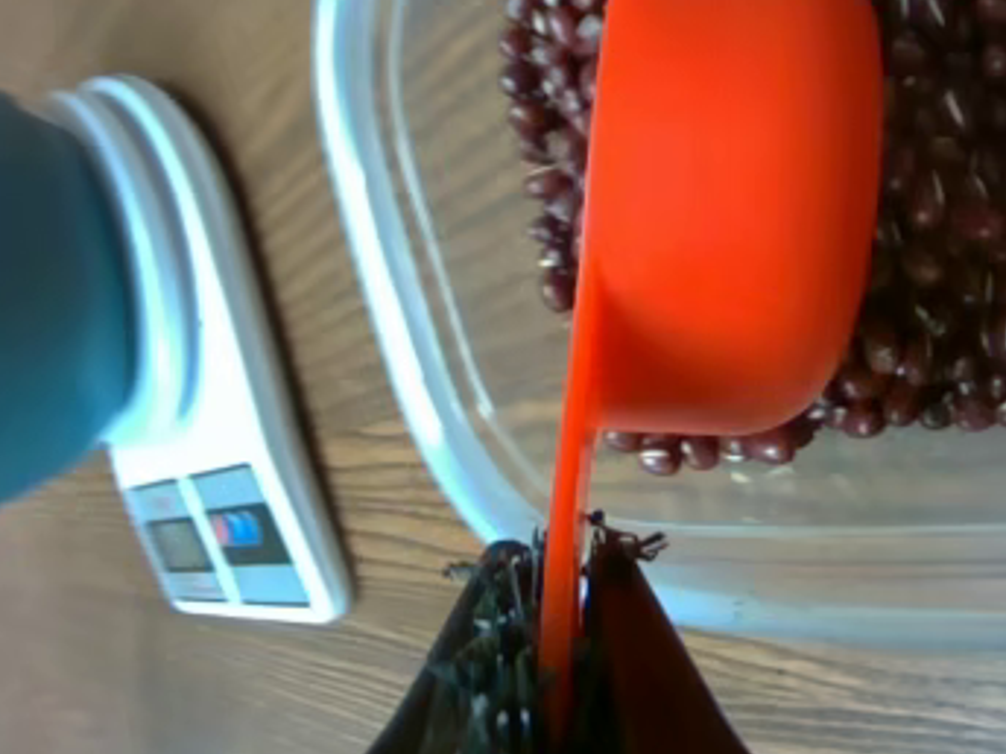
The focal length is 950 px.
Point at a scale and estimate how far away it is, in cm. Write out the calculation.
Position in the image: (212, 457)
Endpoints: (95, 79), (260, 618)
Size in the image = √((260 - 95)² + (618 - 79)²) = 564 px
Actual size ≈ 21.4 cm
Distance from the camera = focal length × actual size / size in the image = 950 × 21.4 / 564 = 36.0 cm
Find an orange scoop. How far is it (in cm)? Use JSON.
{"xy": [738, 121], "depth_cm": 9.7}
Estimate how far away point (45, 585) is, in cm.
65.4
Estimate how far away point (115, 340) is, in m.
0.322
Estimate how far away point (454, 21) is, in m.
0.245
